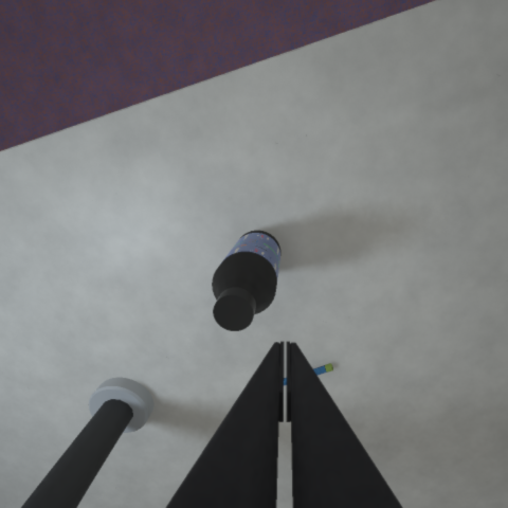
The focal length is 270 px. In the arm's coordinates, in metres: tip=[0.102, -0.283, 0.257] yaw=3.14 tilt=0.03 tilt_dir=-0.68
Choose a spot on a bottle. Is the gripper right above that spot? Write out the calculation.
Bottle: at (246, 280)
Going straight down, the gripper lands at: (289, 228)
Gap right in the picture: about -0.034 m
Gap up in the picture: about -0.015 m
Picture right, in the arm's axes = (cos(yaw), sin(yaw)) = (cos(3.14), sin(3.14)) = (-1.000, 0.002)
Picture up, in the arm's axes = (-sin(yaw), cos(yaw)) = (-0.002, -1.000)
Move = gap right * picture right + gap up * picture up = -0.034 * (-1.000, 0.002) + (-0.015) * (-0.002, -1.000) = (0.034, 0.015) m
New position = tip + move = (0.102, -0.283) + (0.034, 0.015) = (0.136, -0.268) m
Distance to move = sqrt(0.034^2 + 0.015^2) = 0.037 m
Lined up (within 0.02 m)? 0.037 >= 0.02, so no
